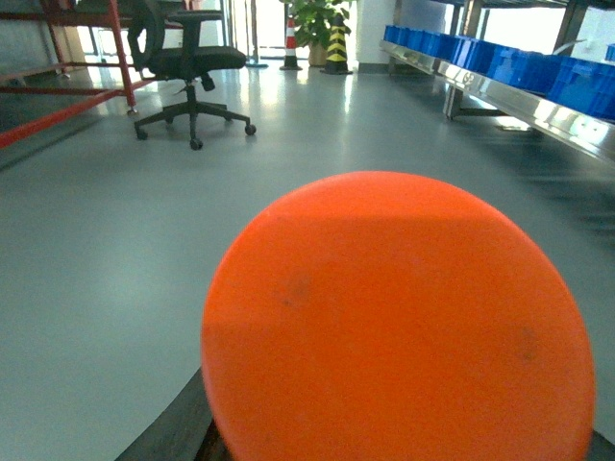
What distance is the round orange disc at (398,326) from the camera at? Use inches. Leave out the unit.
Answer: 2.7
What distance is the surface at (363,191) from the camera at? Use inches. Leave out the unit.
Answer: 3.3
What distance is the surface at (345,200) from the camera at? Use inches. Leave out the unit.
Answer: 3.2
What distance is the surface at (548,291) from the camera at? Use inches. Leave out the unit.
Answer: 2.8
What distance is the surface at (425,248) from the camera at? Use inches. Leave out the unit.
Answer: 2.9
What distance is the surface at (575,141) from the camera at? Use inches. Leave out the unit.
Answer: 48.0
